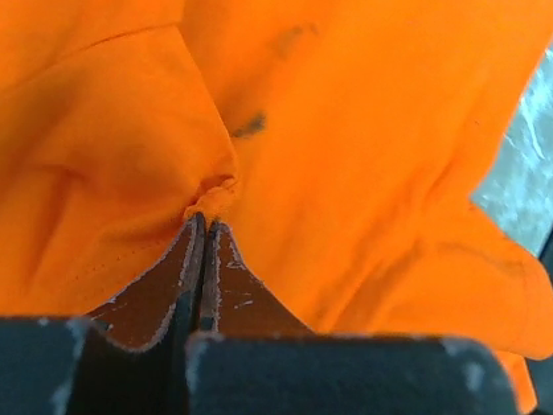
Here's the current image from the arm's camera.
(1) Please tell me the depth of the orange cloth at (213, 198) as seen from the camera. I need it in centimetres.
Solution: Somewhere near 15.8 centimetres.
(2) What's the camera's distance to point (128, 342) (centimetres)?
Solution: Point (128, 342) sits about 6.7 centimetres away.
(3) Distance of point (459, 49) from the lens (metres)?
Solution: Approximately 0.214 metres.
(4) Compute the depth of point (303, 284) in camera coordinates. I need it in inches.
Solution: Estimated at 8.2 inches.
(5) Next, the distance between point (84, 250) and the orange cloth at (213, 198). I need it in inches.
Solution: Around 1.6 inches.
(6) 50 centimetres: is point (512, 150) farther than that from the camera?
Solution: No.
